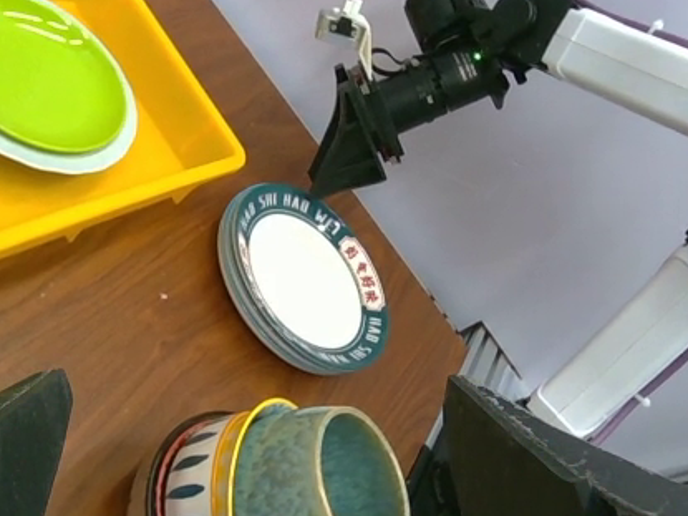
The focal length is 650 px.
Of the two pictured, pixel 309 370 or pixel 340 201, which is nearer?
pixel 309 370

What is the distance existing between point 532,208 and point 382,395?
0.32 metres

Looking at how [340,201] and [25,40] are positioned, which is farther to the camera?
[340,201]

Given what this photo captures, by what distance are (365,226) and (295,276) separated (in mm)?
220

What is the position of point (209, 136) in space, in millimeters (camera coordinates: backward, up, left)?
(-593, 112, 125)

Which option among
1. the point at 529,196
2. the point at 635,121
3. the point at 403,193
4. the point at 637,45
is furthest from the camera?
the point at 403,193

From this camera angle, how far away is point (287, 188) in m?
0.66

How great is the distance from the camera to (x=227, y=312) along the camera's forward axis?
1.865 ft

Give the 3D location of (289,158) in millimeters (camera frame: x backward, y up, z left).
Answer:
(-768, 117, 66)

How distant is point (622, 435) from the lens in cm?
88.9

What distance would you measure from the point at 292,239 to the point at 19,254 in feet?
0.87

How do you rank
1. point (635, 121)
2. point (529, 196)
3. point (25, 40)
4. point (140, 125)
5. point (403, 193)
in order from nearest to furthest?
point (25, 40) < point (140, 125) < point (635, 121) < point (529, 196) < point (403, 193)

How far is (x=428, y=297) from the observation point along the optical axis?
33.66 inches

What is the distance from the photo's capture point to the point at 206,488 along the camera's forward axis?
343 mm

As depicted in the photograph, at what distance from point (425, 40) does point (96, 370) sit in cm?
42.6

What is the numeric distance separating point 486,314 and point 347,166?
365mm

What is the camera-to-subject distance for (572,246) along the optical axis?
32.68 inches

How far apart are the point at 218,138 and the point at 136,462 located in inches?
11.72

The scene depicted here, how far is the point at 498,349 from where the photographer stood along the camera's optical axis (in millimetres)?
917

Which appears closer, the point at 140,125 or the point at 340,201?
the point at 140,125

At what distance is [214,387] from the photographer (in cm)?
51.6

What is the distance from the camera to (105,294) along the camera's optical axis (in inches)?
18.94

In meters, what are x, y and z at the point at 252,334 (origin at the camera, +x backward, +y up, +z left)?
(-0.579, -0.069, 0.083)
